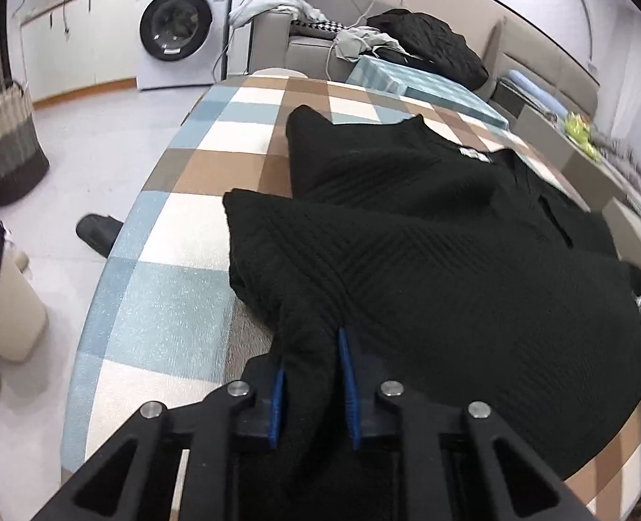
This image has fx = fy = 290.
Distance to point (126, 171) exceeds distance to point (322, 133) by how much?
0.801 metres behind.
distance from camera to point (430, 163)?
0.236 metres.
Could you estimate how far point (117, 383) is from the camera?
Point (117, 383) sits about 0.108 metres away.
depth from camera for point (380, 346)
0.142 metres.
